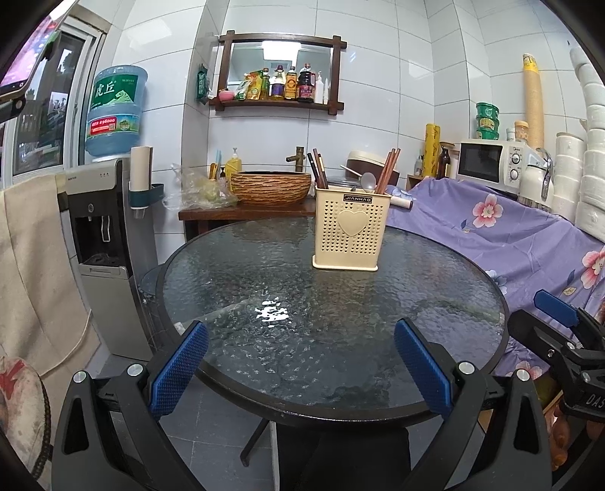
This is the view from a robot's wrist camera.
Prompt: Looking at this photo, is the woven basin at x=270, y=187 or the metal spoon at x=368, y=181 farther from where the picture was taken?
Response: That would be the woven basin.

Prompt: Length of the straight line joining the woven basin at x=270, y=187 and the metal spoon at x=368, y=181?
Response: That's roughly 55.8 centimetres.

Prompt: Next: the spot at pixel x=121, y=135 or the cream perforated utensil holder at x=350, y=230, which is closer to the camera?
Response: The cream perforated utensil holder at x=350, y=230 is nearer.

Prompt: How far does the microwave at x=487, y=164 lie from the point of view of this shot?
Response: It's 79.2 centimetres away.

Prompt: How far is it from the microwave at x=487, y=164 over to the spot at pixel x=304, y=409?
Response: They're about 123.0 centimetres apart.

